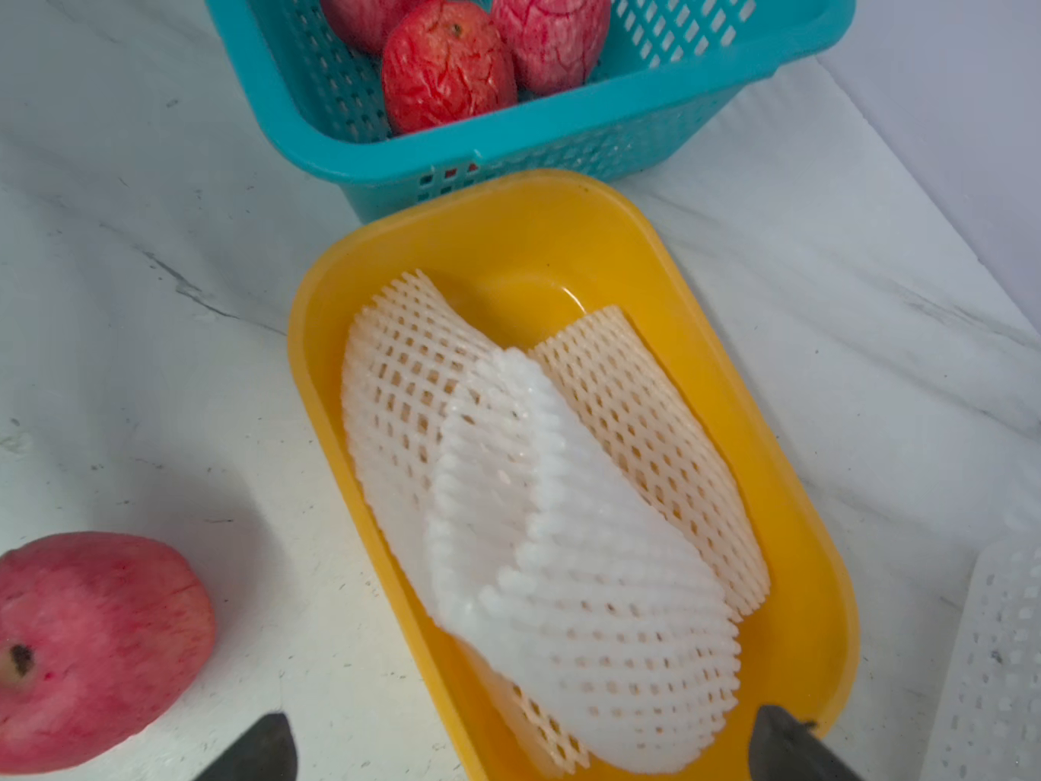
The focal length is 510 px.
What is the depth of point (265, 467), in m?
0.24
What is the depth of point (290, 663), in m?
0.23
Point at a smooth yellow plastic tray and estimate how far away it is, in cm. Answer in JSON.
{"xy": [537, 249], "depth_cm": 26.2}
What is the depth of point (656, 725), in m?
0.14
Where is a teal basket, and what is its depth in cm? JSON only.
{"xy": [679, 33], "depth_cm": 29.3}
